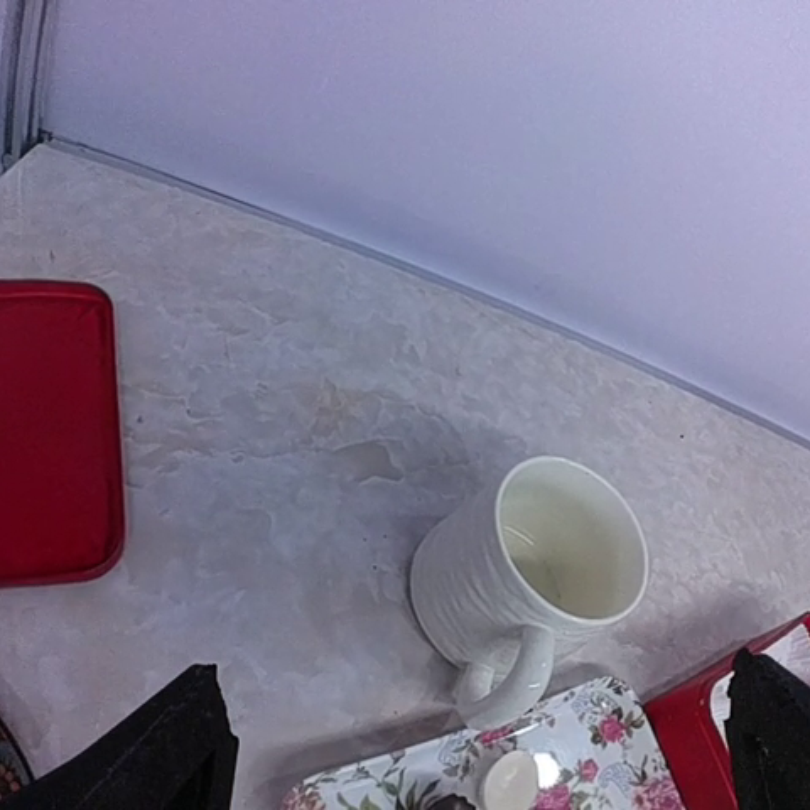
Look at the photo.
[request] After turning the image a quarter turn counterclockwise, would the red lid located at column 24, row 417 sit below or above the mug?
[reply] Below.
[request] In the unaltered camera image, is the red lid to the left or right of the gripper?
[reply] Left.
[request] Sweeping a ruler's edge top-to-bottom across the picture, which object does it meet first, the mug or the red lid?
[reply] The red lid.
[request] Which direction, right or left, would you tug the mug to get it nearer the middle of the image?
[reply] Left.
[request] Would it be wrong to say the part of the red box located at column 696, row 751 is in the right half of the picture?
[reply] No.
